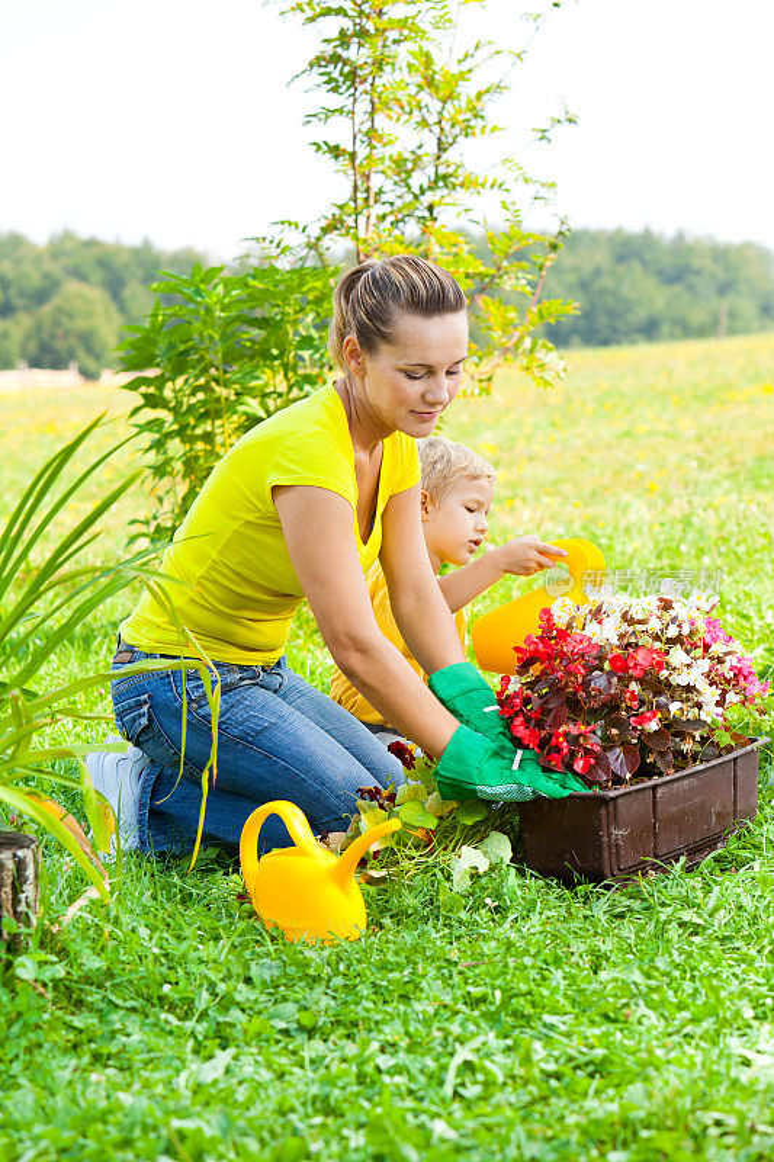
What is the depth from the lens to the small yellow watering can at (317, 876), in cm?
202.3
